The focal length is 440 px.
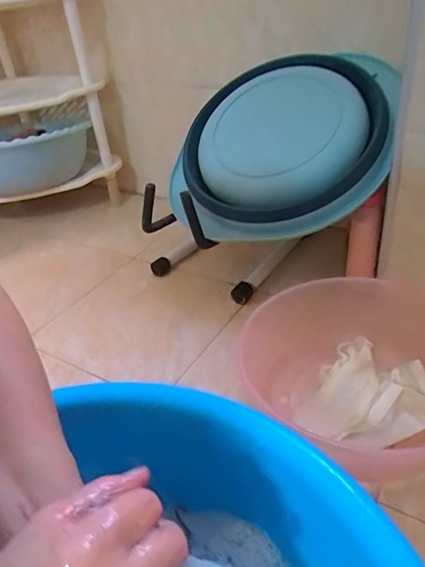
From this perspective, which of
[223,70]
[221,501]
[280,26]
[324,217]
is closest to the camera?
[221,501]

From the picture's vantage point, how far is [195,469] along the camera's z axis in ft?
1.32

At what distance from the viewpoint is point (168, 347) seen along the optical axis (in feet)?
2.40

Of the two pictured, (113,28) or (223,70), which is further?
(113,28)

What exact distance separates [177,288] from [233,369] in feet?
0.80

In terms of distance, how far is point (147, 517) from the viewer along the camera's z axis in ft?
0.77

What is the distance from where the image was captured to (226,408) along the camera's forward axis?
385 millimetres

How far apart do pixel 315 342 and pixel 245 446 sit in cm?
31.1

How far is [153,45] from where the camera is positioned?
38.71 inches

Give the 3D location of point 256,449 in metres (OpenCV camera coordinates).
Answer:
(0.036, 0.136, 0.364)

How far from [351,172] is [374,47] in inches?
6.79

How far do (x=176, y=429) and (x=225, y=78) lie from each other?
72.8cm

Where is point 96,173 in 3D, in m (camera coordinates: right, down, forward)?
(-0.299, -0.284, 1.143)

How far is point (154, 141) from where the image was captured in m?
1.08

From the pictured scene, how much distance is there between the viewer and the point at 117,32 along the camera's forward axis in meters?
1.02

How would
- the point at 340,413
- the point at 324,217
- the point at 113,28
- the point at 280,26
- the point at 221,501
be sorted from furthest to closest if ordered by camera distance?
the point at 113,28
the point at 280,26
the point at 324,217
the point at 340,413
the point at 221,501

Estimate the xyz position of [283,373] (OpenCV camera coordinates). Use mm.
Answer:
(100, 128, 628)

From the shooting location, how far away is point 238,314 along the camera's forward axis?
2.502ft

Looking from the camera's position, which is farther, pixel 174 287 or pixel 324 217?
pixel 174 287

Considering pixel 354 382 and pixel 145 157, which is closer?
pixel 354 382

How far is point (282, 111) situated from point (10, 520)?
0.65m

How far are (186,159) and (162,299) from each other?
259 millimetres

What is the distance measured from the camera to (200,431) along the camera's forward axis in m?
0.39
